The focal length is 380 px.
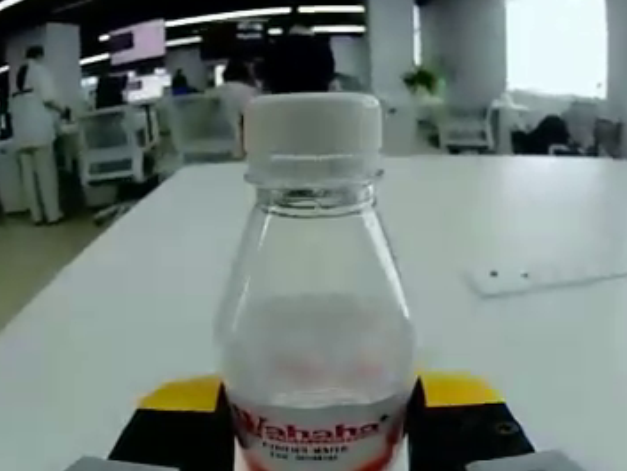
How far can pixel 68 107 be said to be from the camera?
2552 mm

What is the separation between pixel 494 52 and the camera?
3822 millimetres

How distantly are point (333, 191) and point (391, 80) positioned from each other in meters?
5.569

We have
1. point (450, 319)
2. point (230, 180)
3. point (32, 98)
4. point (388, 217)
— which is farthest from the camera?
point (32, 98)

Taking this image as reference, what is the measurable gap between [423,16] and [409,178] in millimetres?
5723

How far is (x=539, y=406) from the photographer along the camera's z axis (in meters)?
0.191

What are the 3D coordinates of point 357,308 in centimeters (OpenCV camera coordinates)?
(1.0, 1.7, 8.5)

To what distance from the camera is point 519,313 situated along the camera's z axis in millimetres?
283

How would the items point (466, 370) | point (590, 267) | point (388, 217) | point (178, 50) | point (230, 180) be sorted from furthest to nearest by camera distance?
point (178, 50)
point (230, 180)
point (388, 217)
point (590, 267)
point (466, 370)

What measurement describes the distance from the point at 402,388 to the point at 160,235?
1.495 ft

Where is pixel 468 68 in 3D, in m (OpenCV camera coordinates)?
(2.144, -2.269, 4.513)

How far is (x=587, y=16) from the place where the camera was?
2184 millimetres

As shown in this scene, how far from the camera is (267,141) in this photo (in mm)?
79

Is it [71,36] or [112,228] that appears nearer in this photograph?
[112,228]

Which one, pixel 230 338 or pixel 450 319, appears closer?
pixel 230 338

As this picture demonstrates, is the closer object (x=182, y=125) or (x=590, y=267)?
(x=590, y=267)

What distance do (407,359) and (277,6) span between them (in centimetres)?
580.9

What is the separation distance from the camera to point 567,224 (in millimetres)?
446

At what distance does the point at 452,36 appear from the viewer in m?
4.801

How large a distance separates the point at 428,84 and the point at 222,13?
132.64 inches

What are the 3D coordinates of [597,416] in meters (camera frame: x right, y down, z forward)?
(0.180, 0.118, 0.168)

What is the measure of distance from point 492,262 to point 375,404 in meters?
0.334

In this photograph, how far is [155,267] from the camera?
0.393 m
